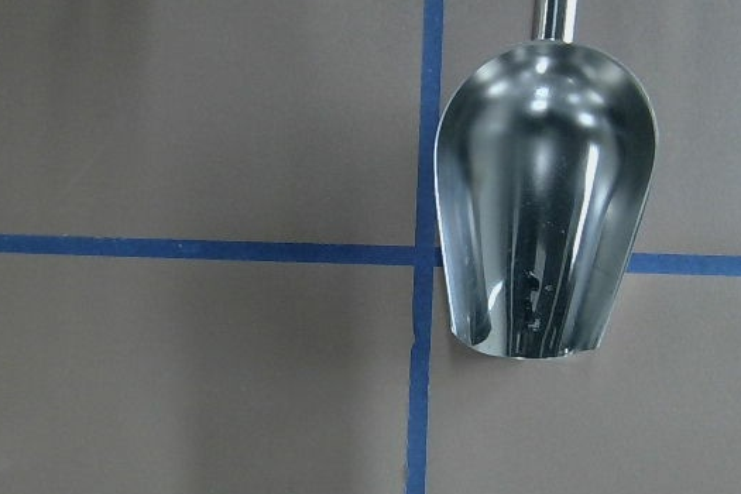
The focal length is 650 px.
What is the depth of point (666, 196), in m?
0.325
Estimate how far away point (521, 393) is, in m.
0.329
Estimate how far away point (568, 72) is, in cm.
28.6
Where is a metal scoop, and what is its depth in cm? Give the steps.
Position in the image: (545, 147)
Endpoints: (441, 123), (651, 164)
Apparent size = sqrt((651 - 441)**2 + (164 - 123)**2) = 214 px
Physical size ~ 9.5 cm
Depth = focal length * physical size / apparent size = 650 * 9.5 / 214 = 28.9 cm
